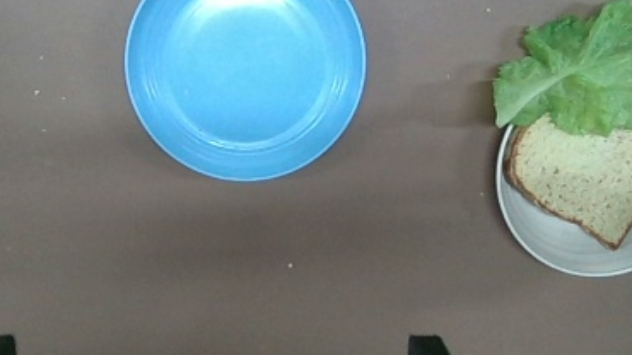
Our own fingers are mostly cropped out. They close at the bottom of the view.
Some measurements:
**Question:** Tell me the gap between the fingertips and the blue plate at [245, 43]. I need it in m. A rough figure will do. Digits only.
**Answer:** 0.41

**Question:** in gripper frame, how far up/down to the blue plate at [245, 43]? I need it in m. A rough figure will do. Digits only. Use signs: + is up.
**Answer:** 0.07

